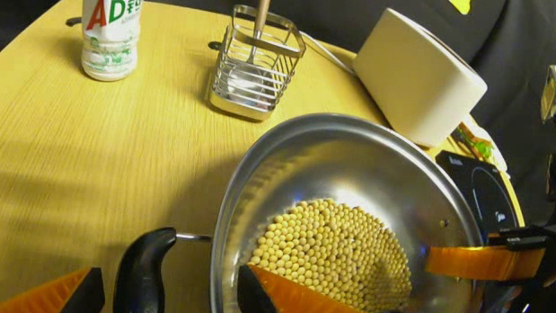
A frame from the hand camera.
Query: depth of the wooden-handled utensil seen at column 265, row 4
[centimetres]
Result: 30.0 centimeters
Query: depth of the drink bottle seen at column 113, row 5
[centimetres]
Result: 20.1 centimeters
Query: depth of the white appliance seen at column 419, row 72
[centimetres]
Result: 39.8 centimeters
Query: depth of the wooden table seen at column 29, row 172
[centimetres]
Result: 16.2 centimeters
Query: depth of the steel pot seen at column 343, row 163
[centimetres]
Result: 28.3 centimeters
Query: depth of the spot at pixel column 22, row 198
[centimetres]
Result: 14.8 centimeters
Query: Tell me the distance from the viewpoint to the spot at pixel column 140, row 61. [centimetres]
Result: 31.0 centimeters
